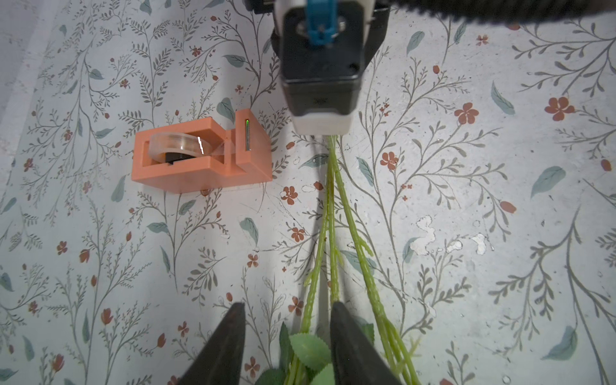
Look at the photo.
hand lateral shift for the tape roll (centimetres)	left: 10.3
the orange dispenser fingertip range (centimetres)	11.5
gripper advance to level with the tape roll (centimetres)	11.1
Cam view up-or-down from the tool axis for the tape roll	up
